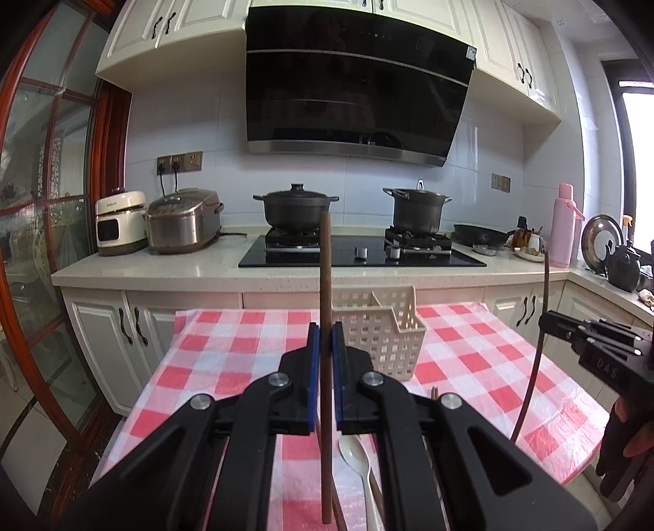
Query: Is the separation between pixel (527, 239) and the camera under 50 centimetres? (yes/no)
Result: no
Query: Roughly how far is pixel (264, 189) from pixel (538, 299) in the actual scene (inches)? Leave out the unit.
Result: 51.4
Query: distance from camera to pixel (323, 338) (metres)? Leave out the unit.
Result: 0.120
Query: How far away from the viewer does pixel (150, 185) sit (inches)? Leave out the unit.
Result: 39.1
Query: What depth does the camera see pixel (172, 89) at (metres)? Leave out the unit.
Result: 0.851
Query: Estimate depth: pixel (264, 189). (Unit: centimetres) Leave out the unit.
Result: 108.7
